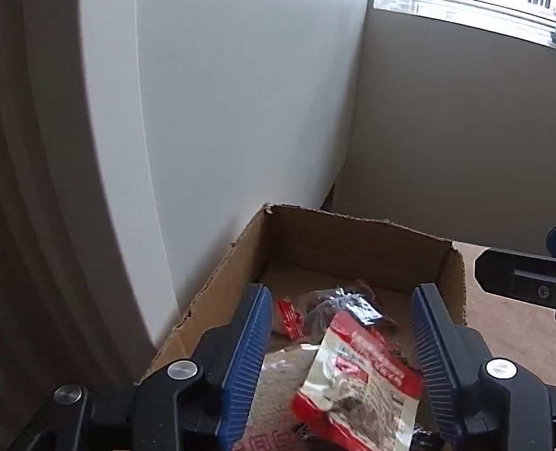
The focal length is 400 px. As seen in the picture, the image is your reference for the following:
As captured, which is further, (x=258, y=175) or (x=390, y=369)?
(x=258, y=175)

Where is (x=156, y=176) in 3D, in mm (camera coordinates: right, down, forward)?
(-67, -26, 212)

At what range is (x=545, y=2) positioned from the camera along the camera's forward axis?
3.325ft

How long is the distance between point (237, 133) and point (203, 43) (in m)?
0.092

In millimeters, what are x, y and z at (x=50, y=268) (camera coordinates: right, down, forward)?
(-153, 31, 236)

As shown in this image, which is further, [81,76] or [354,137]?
[354,137]

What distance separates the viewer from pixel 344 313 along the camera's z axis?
25.1cm

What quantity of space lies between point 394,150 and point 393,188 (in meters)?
0.089

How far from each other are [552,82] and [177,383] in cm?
78.1

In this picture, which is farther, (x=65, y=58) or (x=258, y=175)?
(x=258, y=175)

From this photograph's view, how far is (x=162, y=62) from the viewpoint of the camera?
186 mm

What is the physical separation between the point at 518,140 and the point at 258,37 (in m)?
0.613

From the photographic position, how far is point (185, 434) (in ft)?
0.234

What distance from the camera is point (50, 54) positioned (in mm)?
130

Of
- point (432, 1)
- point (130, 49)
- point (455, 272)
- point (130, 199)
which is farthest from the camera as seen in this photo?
point (432, 1)

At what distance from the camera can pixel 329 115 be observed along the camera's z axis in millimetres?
576

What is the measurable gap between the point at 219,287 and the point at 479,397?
22.6 cm

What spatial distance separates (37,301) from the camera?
27.9 centimetres

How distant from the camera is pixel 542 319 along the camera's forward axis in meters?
0.300

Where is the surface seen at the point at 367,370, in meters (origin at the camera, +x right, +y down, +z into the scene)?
(0.049, 0.085, 0.217)

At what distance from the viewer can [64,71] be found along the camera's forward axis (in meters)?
0.133

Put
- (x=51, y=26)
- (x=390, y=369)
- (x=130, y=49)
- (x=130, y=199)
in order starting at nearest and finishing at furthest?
(x=51, y=26) → (x=130, y=49) → (x=130, y=199) → (x=390, y=369)

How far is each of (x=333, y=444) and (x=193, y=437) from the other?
14.1cm
